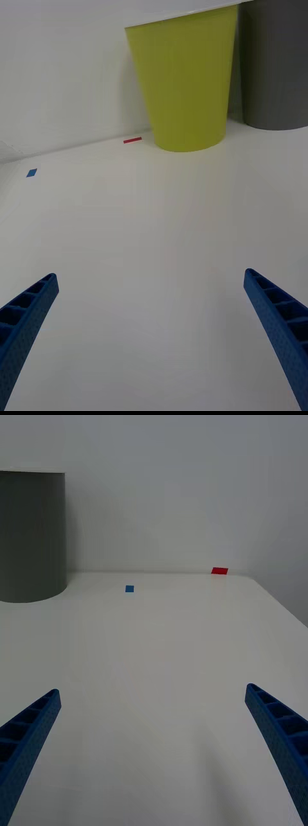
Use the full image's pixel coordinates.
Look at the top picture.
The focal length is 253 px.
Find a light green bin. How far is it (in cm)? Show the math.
Pixel: (186, 84)
Endpoints: (181, 16), (208, 147)
Apparent size = √((208 − 181)² + (147 − 16)²) = 134 px
Real size ≈ 23.2 cm
Distance from the camera = focal length × real size / apparent size = 253 × 23.2 / 134 = 43.8 cm
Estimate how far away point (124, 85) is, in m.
0.588
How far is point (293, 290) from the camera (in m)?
0.244
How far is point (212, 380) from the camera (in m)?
0.197
